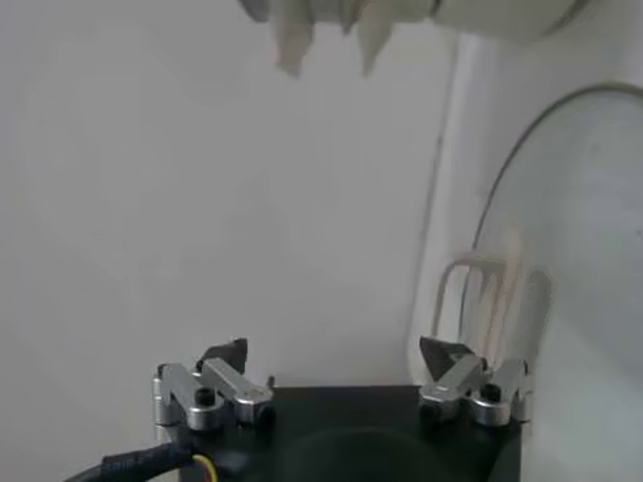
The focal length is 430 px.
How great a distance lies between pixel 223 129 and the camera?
0.654m

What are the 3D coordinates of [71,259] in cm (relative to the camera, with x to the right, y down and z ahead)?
(-42.3, 3.2, 71.3)

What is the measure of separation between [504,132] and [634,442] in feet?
0.884

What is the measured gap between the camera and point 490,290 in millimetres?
267

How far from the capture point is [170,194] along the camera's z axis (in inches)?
26.83

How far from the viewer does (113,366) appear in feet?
2.486

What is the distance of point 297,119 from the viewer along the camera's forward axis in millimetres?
644

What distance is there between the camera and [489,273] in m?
0.266

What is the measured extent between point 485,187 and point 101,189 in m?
0.577

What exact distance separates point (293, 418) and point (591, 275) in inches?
7.07

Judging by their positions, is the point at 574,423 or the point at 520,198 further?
the point at 520,198

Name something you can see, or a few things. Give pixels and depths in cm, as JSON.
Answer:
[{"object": "lid", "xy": [622, 263], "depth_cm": 21.0}]

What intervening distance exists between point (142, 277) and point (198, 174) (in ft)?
0.663

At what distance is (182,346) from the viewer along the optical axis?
74.0cm

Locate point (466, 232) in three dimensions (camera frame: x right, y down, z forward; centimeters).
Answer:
(15.4, -0.9, 45.9)

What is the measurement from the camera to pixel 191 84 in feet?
2.103

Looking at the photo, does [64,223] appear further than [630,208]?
Yes

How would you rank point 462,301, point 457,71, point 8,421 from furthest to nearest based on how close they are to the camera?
point 8,421 → point 457,71 → point 462,301
